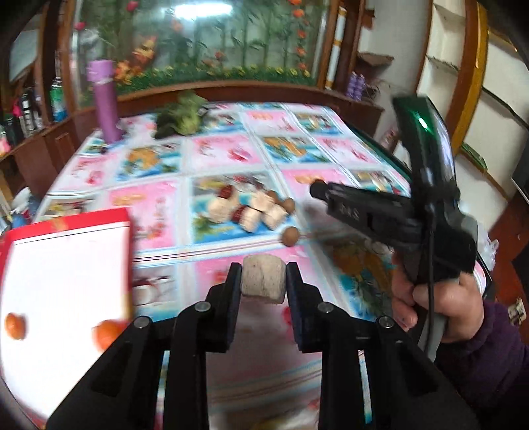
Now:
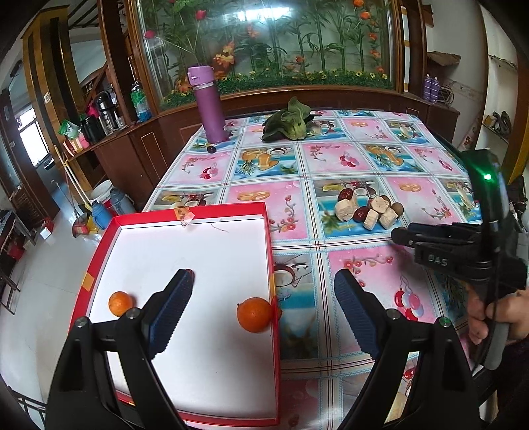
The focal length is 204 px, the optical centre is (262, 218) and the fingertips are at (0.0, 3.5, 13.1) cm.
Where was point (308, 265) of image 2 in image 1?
[172, 278]
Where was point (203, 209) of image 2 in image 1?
[74, 218]
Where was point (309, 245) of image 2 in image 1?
[175, 255]
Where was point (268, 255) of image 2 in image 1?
[125, 269]
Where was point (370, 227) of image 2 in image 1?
[250, 228]
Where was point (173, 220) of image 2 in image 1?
[51, 231]
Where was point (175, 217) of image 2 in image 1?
[50, 229]
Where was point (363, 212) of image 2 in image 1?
[239, 212]
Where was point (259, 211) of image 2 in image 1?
[123, 217]
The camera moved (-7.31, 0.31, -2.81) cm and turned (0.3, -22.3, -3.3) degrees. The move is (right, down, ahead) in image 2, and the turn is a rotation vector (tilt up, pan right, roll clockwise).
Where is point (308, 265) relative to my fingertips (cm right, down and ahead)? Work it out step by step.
Same point in image 1: (172, 278)
Lens distortion: too large to triangulate
Depth ~ 23.4 cm
Right of the camera ~ 5.5 cm
Down from the camera ~ 5.6 cm
From the fingertips = (right, down, depth) - fingertips = (5.5, 5.6, 23.4) - (0.0, 3.5, 13.1) = (5.5, 2.1, 10.3) cm
Between the fingers? no
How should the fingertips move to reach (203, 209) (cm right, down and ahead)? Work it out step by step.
Same point in image 1: (74, 218)
Lens distortion: too large to triangulate
Depth ~ 28.5 cm
Right of the camera ~ -8.4 cm
Down from the camera ~ -1.2 cm
From the fingertips = (right, down, depth) - fingertips = (-8.4, -1.2, 28.5) - (0.0, 3.5, 13.1) = (-8.4, -4.7, 15.4) cm
Between the fingers? no
